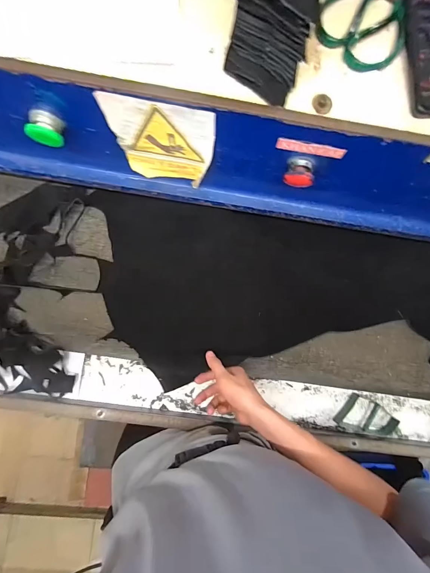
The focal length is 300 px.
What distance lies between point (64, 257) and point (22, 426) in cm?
142.5

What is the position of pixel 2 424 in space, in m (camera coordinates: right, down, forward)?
(-1.051, 0.693, 1.533)

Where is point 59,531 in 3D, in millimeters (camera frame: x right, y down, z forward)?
(-787, 1253, 1524)

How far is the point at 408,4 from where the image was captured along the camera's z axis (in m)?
0.318

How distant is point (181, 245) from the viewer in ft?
1.835

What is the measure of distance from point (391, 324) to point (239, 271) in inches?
13.27

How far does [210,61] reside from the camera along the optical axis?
330mm

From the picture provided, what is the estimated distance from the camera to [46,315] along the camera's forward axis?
0.584 metres

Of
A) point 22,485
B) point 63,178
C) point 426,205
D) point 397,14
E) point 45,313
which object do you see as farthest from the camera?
point 22,485

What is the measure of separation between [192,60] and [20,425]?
6.012 ft

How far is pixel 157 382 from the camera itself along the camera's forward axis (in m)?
0.602

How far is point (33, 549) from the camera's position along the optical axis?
144.8cm

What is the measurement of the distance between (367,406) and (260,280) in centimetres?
35.0

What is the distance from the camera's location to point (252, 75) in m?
0.318

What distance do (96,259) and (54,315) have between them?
0.132m

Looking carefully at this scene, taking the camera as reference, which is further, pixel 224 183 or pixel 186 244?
pixel 186 244

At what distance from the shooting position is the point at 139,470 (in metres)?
0.492

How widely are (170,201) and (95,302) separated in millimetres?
236

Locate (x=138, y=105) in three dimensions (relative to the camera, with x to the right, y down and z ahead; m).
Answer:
(-0.082, -0.199, 0.345)

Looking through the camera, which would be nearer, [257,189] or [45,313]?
[257,189]

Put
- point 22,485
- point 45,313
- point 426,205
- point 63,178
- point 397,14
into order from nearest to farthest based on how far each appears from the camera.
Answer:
point 397,14
point 426,205
point 63,178
point 45,313
point 22,485

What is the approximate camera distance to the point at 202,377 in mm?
552

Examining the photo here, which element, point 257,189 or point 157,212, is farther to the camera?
point 157,212
